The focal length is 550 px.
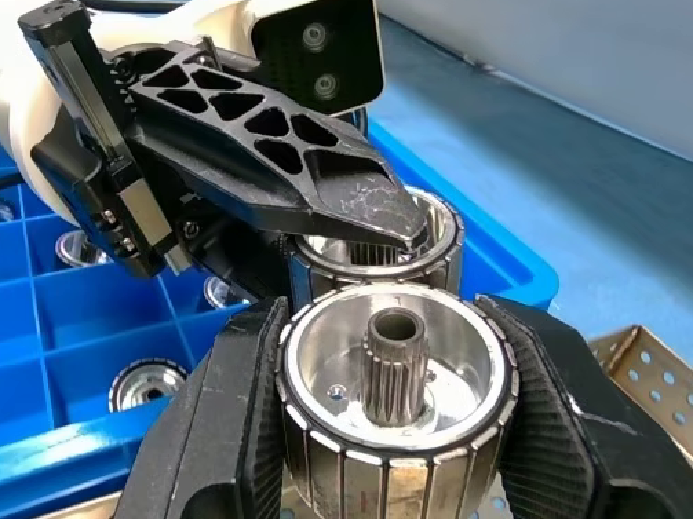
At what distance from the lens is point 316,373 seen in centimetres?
8.2

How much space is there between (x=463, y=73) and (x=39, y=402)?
2.078 feet

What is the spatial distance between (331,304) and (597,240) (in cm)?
38.8

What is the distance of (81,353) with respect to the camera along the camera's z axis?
216 mm

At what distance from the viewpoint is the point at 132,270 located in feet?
0.480

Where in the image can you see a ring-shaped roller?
[371, 256]

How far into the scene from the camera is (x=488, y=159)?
51.2 centimetres

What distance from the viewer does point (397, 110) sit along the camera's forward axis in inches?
22.83

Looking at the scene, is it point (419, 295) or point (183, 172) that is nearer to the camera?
point (419, 295)

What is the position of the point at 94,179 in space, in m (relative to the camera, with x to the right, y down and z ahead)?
(-0.059, -0.019, 0.124)

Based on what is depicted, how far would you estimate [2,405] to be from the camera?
212mm

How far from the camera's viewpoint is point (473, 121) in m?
0.581

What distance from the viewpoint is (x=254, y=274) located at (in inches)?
5.82

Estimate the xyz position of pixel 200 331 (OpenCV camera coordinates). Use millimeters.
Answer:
(-65, 32, 241)

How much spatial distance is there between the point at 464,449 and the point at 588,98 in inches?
25.54

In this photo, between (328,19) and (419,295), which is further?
(328,19)

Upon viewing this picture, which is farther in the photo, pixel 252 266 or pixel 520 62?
pixel 520 62

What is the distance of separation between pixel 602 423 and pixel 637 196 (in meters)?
0.486
